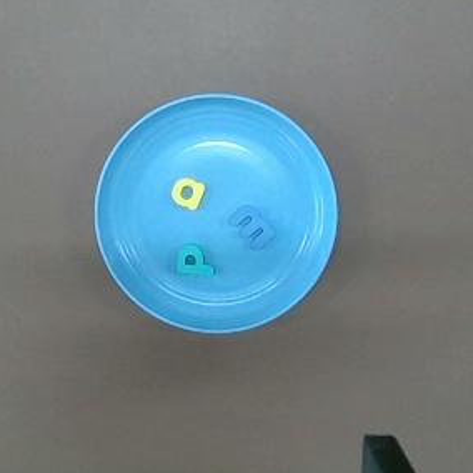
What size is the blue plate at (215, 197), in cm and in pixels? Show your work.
Actual size ~ 19.8 cm
Opposite edges: (95, 214), (337, 214)
Apparent size = 337 - 95 = 242 px
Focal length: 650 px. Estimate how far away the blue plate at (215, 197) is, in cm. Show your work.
Distance from the camera = focal length * actual size / apparent size = 650 * 19.8 / 242 = 53.2 cm
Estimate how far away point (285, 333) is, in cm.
56.8
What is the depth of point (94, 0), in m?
0.532
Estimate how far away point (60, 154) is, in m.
0.550
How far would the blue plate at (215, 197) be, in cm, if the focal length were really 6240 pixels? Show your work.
Distance from the camera = focal length * actual size / apparent size = 6240 * 19.8 / 242 = 510.5 cm
